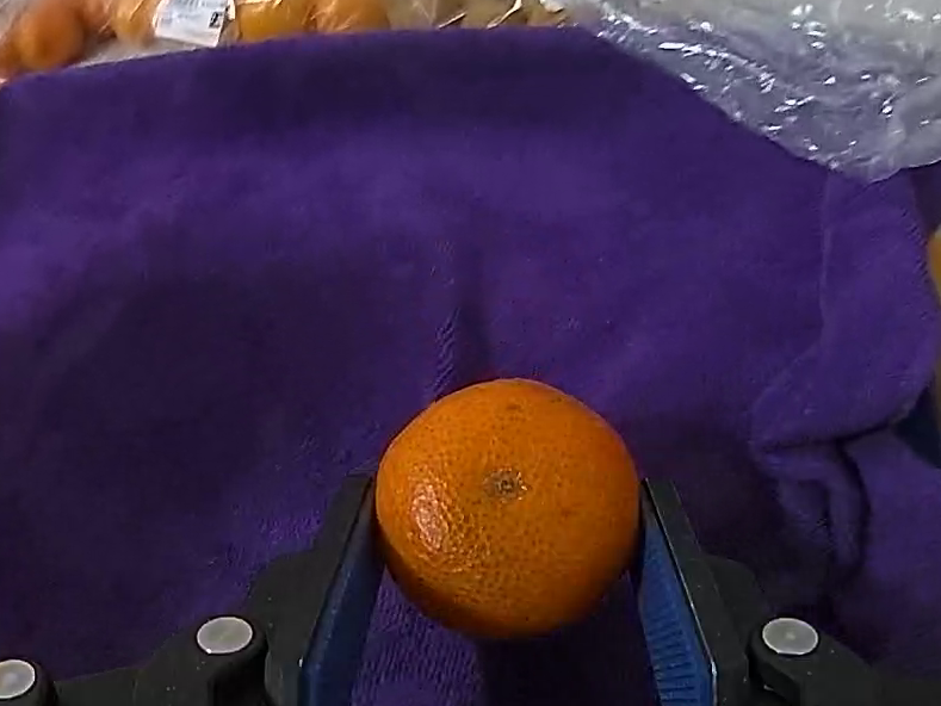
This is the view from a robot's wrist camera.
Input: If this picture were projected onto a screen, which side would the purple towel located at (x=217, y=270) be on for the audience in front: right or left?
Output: left
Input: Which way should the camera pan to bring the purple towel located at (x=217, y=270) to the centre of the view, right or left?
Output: left
